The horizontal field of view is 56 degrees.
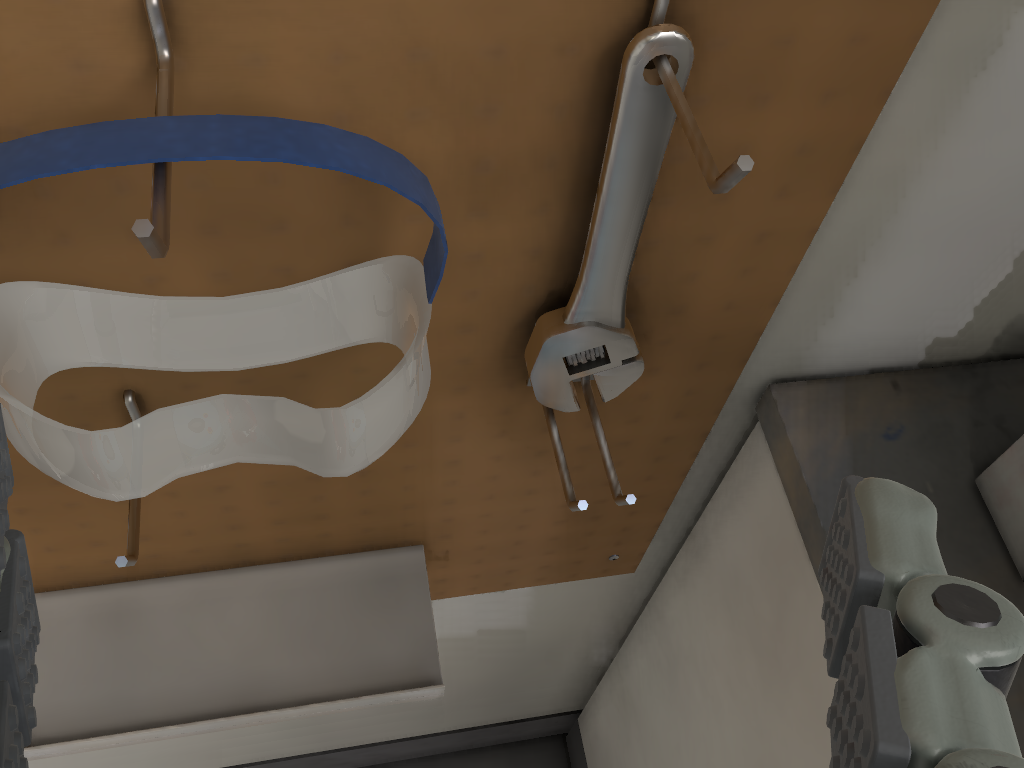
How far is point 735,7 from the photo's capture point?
317mm

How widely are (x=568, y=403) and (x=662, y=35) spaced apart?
0.199 meters

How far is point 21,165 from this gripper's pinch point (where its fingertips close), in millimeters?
179

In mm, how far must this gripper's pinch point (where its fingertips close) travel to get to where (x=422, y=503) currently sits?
446

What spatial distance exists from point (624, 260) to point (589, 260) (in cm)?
1.4

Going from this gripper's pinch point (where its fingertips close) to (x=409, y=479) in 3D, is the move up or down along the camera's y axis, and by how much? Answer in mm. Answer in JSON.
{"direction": "down", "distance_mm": 35}

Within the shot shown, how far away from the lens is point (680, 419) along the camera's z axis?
553 millimetres

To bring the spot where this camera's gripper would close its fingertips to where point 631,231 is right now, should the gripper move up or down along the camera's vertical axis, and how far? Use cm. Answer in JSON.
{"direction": "up", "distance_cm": 7.8}

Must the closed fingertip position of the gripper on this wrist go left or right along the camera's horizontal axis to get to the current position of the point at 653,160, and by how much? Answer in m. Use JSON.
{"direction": "right", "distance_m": 0.061}

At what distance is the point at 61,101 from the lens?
11.85 inches

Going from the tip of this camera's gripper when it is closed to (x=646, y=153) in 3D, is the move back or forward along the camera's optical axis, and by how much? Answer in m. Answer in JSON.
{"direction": "forward", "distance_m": 0.197}

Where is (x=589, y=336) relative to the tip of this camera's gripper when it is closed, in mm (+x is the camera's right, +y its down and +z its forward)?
(44, -40, 276)

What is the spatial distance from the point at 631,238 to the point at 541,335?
6.6 cm

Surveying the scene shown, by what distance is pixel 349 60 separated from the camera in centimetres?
30.7

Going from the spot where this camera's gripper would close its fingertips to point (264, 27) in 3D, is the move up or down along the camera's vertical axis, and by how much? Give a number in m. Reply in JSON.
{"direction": "up", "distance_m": 0.127}

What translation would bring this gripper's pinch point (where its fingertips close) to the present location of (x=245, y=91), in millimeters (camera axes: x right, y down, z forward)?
(-75, -113, 166)

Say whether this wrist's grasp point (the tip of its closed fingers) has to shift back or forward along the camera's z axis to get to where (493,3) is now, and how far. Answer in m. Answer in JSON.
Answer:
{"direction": "forward", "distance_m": 0.155}

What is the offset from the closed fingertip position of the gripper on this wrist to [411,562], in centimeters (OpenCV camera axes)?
(-5.4, 9.6, 48.3)

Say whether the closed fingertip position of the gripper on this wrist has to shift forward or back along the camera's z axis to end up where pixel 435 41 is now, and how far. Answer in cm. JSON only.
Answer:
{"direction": "forward", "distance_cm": 16.3}

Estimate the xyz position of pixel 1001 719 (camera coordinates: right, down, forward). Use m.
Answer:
(0.054, 0.037, 0.107)
